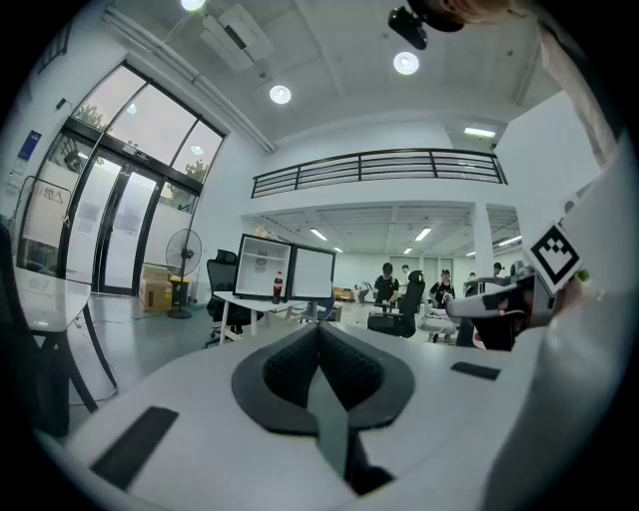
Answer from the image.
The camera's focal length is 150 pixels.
The point at (305, 201) and the railed mezzanine at (380, 167) sit about 1.78 m from each other.
The point at (243, 241) and the point at (221, 169) sit about 3.55 m from each other.
The point at (334, 226) and the point at (178, 256) sit about 4.05 m from each other.
The point at (371, 160) and the point at (287, 230) sit about 3.71 m from each other.
Depth comparison of the railed mezzanine at (380, 167) and the point at (243, 241): the farther is the railed mezzanine at (380, 167).
Measured from the camera, the point at (178, 256) is 1.95 m away.
Depth comparison of the point at (334, 226) and the point at (305, 201): the farther is the point at (334, 226).
The point at (287, 230) has a depth from the camera of 5.51 m.
